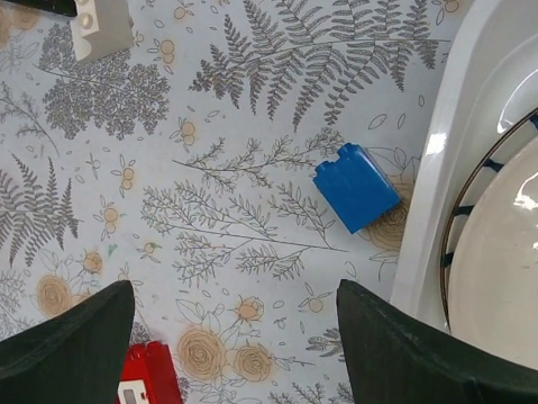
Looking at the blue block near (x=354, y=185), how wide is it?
Just about 3.1 centimeters.
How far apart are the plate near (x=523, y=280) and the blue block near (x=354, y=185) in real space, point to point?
That's roughly 9.6 centimeters.
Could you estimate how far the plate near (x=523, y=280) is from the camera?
The depth is 21.7 centimeters.
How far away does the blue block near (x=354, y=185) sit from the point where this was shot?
That's 23.9 centimeters.
